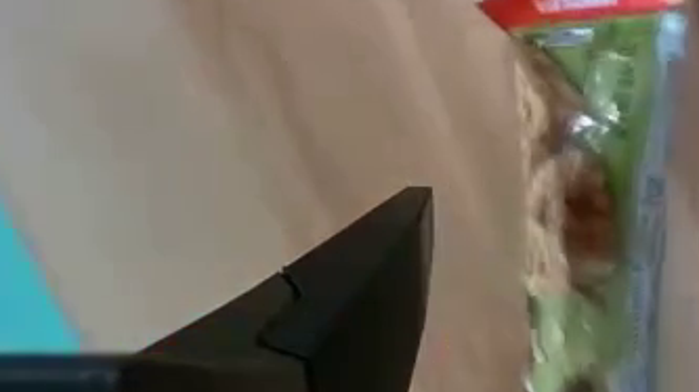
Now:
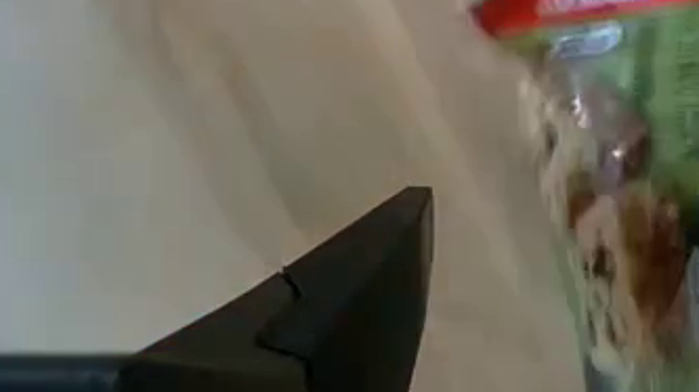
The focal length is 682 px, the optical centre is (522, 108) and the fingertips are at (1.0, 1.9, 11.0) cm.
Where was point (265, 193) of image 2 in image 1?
[294, 171]
